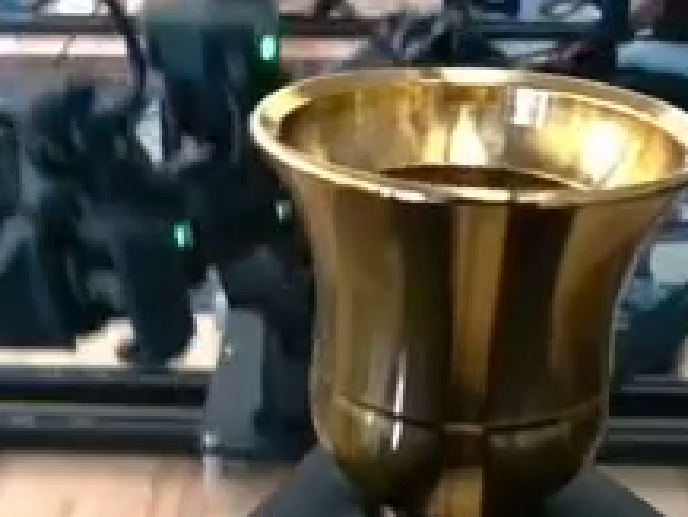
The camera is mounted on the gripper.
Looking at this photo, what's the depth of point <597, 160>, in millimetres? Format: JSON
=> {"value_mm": 95}
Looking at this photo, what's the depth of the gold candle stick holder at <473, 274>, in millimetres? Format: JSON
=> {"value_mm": 76}
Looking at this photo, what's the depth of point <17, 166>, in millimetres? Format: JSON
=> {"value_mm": 448}
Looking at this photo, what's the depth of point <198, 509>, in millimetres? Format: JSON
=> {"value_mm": 582}
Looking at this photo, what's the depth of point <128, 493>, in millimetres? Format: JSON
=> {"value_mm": 594}
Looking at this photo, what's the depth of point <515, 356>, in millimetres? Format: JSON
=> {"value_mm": 79}
